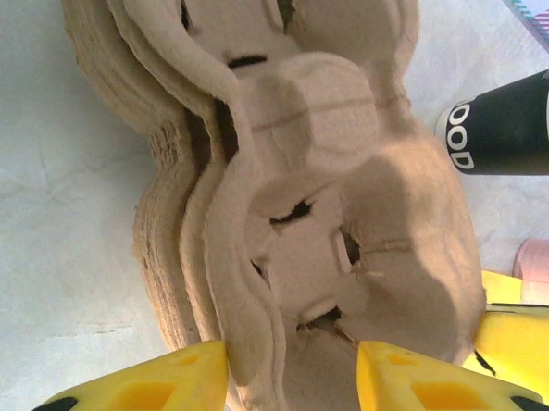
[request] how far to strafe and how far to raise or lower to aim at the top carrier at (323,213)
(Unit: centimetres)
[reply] That's 1.2 cm right and 1.7 cm up.
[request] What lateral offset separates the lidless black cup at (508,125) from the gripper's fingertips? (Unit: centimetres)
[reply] 16.2 cm right or so.
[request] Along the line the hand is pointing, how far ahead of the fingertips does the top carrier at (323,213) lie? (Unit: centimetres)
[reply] Around 5.4 cm to go.
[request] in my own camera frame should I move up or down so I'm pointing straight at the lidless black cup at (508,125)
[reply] Up, in the image.
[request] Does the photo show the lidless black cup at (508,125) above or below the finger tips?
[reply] In the photo, the lidless black cup at (508,125) is above the finger tips.
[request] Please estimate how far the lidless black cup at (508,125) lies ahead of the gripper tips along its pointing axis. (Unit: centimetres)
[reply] Around 20.4 cm forward.
